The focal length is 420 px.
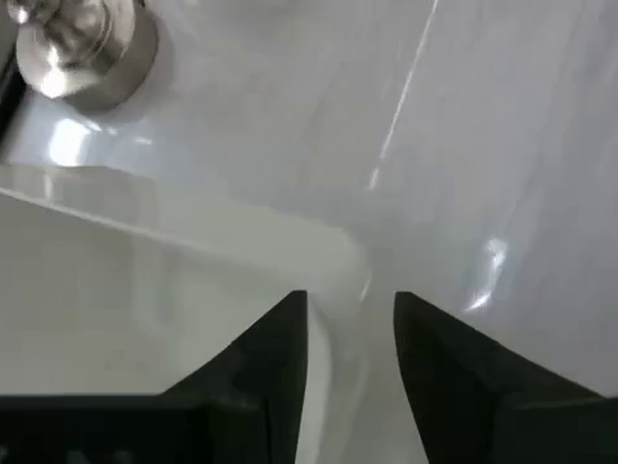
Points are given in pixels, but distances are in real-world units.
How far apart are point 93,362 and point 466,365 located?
335 mm

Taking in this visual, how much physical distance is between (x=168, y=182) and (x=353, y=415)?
0.246m

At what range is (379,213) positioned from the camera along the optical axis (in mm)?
321

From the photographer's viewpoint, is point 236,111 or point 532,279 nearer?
point 532,279

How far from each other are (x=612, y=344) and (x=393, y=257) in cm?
15.4

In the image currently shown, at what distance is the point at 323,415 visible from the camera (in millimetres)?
294

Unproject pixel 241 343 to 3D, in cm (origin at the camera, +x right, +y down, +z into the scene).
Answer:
(-1.2, 2.0, 7.4)

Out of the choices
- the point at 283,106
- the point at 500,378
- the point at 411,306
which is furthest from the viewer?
the point at 283,106

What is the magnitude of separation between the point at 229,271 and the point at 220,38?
217 millimetres

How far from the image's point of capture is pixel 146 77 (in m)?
0.395

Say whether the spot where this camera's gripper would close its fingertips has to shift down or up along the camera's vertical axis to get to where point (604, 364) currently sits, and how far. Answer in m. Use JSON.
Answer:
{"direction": "down", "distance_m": 0.067}

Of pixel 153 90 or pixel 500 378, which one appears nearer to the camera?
pixel 500 378

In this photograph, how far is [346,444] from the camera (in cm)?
29.8

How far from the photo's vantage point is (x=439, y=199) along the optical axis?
0.312 metres

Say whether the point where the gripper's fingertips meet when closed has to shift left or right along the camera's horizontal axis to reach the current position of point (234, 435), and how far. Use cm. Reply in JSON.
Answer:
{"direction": "left", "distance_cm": 1.9}

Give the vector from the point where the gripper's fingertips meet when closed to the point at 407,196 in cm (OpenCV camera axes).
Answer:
(6.4, -4.7, 20.9)

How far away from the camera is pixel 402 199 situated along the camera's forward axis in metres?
0.319

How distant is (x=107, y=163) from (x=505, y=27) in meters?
0.360

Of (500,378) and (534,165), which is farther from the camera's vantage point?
(534,165)

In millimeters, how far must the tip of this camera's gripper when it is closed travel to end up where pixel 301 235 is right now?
221

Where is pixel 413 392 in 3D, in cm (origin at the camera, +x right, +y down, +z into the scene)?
(2.3, 3.5, 8.9)

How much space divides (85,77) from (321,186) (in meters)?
0.232

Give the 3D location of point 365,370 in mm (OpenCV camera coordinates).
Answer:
(41, 101, 303)

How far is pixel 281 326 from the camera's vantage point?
3.21 inches

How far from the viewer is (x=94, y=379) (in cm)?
32.2

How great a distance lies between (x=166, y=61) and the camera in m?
0.393

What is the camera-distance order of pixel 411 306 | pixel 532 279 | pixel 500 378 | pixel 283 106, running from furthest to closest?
pixel 283 106 → pixel 532 279 → pixel 411 306 → pixel 500 378
